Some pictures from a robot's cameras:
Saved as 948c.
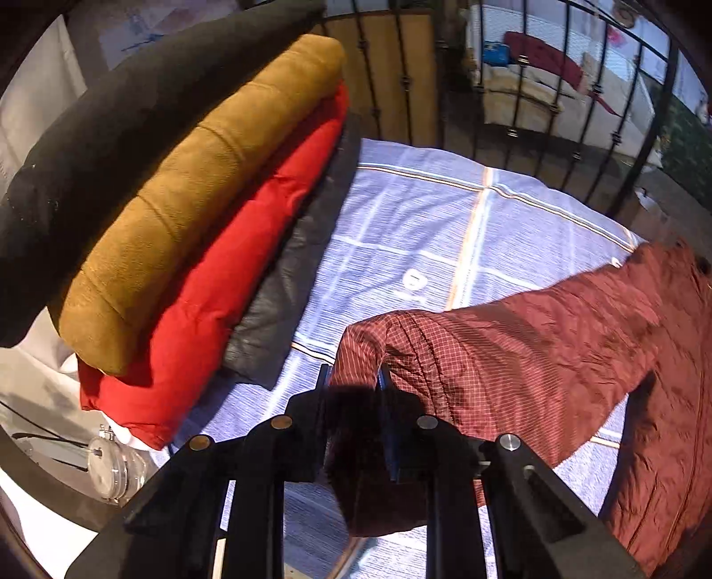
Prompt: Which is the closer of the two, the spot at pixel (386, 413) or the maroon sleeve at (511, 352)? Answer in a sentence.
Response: In this photo, of the spot at pixel (386, 413) and the maroon sleeve at (511, 352), the one closer to the camera is the spot at pixel (386, 413).

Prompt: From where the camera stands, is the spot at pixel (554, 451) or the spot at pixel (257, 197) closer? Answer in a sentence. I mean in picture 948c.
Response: Of the spot at pixel (257, 197) and the spot at pixel (554, 451), the one nearer the lens is the spot at pixel (554, 451).

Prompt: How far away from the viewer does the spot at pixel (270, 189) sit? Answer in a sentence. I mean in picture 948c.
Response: The estimated depth of the spot at pixel (270, 189) from the camera is 0.241m.

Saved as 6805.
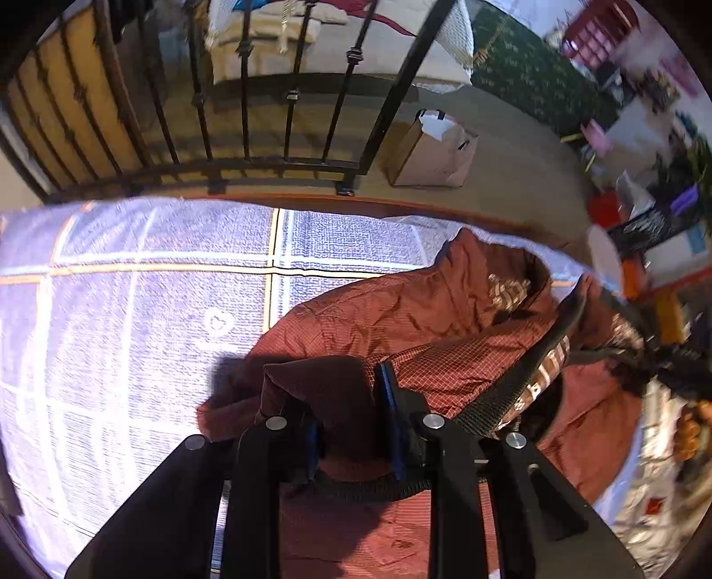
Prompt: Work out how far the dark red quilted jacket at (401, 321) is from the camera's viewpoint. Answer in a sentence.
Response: The range from the camera to the dark red quilted jacket at (401, 321) is 0.219m.

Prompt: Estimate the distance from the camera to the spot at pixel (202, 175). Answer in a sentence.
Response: The distance between the lens and the spot at pixel (202, 175) is 0.717m.

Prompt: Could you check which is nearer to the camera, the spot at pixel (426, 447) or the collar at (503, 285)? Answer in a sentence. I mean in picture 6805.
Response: From the camera's viewpoint, the closer of the spot at pixel (426, 447) and the collar at (503, 285) is the spot at pixel (426, 447).

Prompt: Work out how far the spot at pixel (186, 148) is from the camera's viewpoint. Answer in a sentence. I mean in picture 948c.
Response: As far as I can tell, the spot at pixel (186, 148) is 0.161m from the camera.

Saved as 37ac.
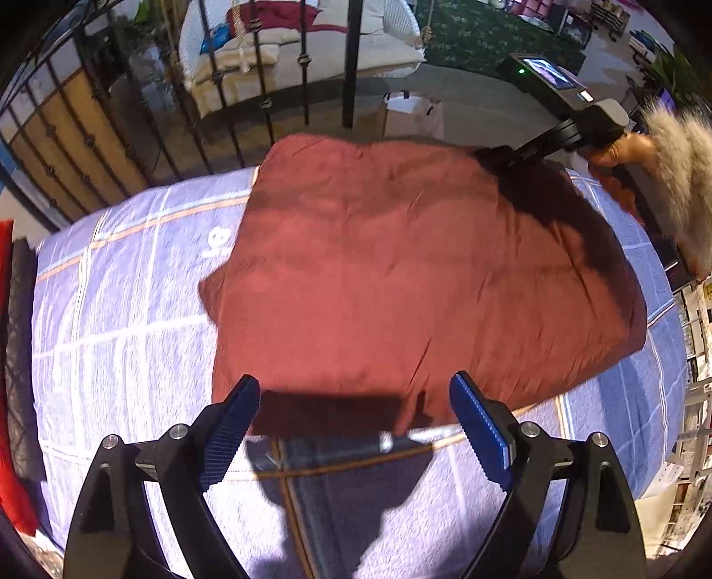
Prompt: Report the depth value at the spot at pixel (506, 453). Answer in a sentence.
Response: The estimated depth of the spot at pixel (506, 453) from the camera is 0.065m.

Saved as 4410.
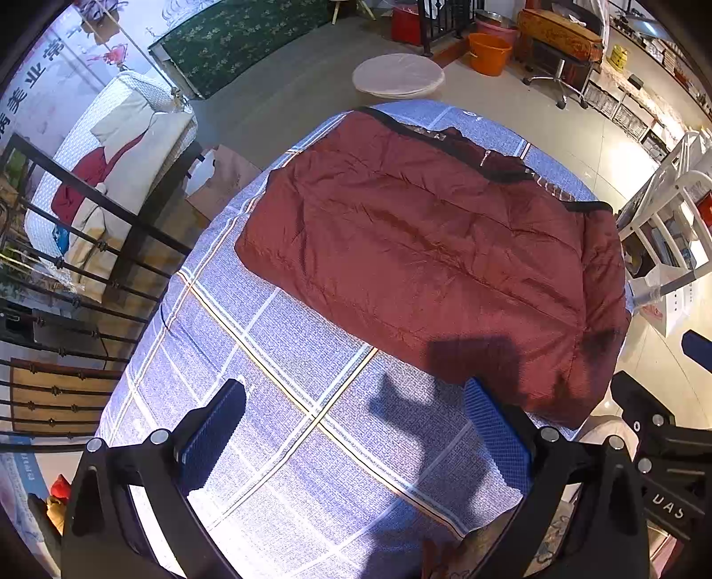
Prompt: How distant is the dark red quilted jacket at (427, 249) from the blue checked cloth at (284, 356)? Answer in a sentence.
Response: The vector from the blue checked cloth at (284, 356) to the dark red quilted jacket at (427, 249) has a length of 0.228m.

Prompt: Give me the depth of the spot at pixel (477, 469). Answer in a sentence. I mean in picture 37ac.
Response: Relative to the camera, the spot at pixel (477, 469) sits at a depth of 0.209m.

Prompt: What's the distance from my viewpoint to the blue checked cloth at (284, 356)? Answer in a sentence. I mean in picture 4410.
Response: The distance from the camera to the blue checked cloth at (284, 356) is 0.356m.

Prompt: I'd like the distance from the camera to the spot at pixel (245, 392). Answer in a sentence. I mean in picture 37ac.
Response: The distance between the lens and the spot at pixel (245, 392) is 0.105m.

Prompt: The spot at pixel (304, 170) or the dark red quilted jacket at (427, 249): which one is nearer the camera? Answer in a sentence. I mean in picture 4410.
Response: Out of the spot at pixel (304, 170) and the dark red quilted jacket at (427, 249), closest to the camera is the dark red quilted jacket at (427, 249).

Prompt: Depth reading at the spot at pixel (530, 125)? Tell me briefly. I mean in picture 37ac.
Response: The depth of the spot at pixel (530, 125) is 1.358m.

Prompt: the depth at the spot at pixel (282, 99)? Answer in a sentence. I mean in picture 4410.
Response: The distance from the camera to the spot at pixel (282, 99) is 1.358m.

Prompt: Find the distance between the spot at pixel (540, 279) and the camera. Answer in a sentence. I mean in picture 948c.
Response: The range from the camera to the spot at pixel (540, 279) is 0.267m.

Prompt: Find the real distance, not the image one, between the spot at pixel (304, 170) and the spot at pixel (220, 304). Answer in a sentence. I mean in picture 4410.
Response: The distance of the spot at pixel (304, 170) from the spot at pixel (220, 304) is about 0.241m.

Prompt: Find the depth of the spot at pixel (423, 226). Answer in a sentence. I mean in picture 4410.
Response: From where the picture was taken, the spot at pixel (423, 226) is about 0.294m away.

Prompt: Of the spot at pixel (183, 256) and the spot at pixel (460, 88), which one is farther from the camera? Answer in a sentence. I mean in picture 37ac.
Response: Between the spot at pixel (460, 88) and the spot at pixel (183, 256), the object deeper in the scene is the spot at pixel (460, 88).

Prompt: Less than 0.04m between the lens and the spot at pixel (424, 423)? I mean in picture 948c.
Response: nope

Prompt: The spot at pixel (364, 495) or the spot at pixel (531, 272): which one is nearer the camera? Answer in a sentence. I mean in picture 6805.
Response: For the spot at pixel (364, 495) versus the spot at pixel (531, 272), closer to the camera is the spot at pixel (364, 495).

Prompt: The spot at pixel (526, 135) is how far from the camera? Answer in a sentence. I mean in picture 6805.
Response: The estimated depth of the spot at pixel (526, 135) from the camera is 1.478m.

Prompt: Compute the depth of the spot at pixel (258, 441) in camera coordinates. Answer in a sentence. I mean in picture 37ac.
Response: The range from the camera to the spot at pixel (258, 441) is 0.209m.

